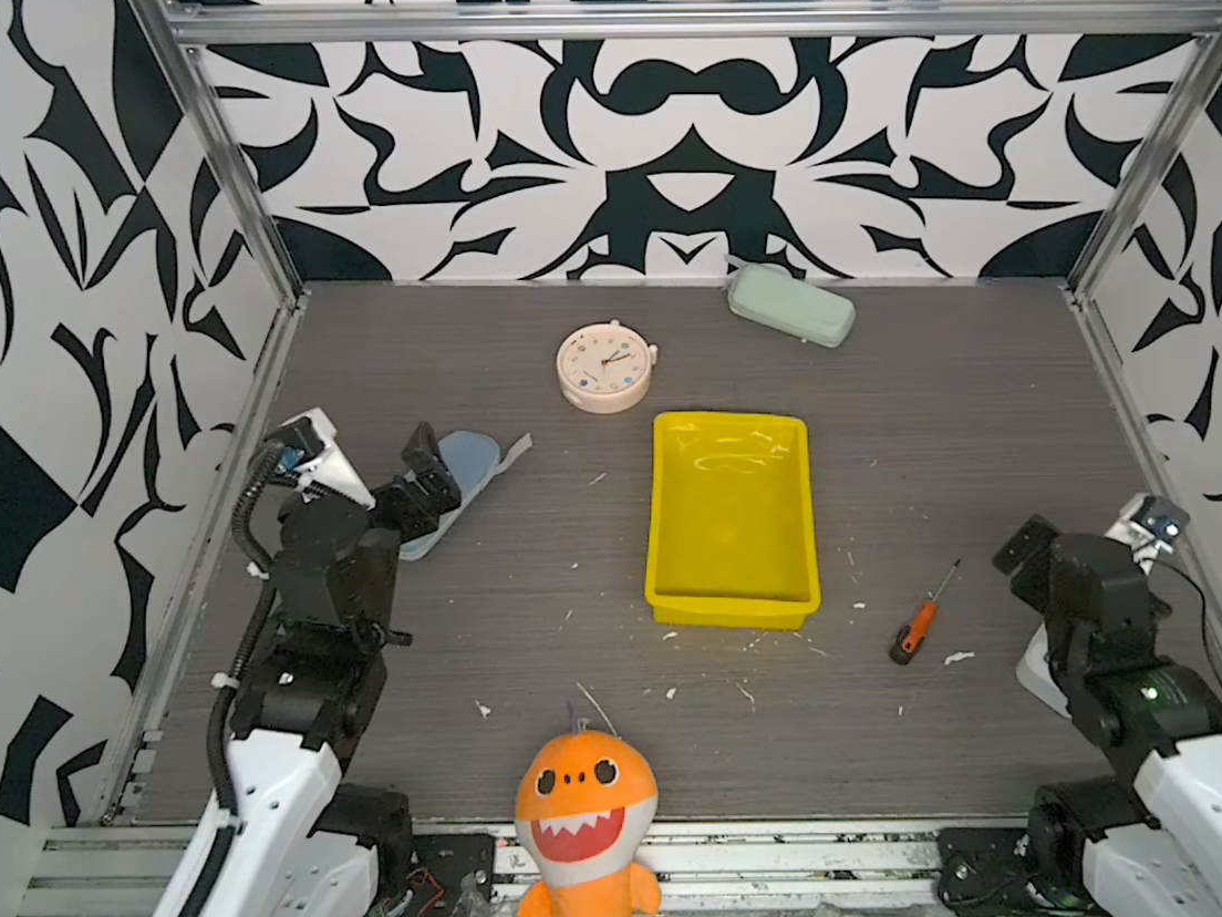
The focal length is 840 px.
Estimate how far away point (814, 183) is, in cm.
115.3
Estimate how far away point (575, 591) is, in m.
0.94
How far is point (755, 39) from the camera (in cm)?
99.3
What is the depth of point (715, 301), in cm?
122.2
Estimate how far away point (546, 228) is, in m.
1.21
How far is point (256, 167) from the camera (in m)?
1.12
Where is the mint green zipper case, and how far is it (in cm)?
(821, 316), 117.4 cm
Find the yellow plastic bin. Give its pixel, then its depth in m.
(732, 526), 0.994 m
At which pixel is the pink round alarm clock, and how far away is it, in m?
(606, 368), 1.102 m
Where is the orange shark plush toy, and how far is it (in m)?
(588, 800), 0.716 m
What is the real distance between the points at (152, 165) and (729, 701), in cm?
87.7
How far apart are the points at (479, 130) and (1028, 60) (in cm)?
68.8
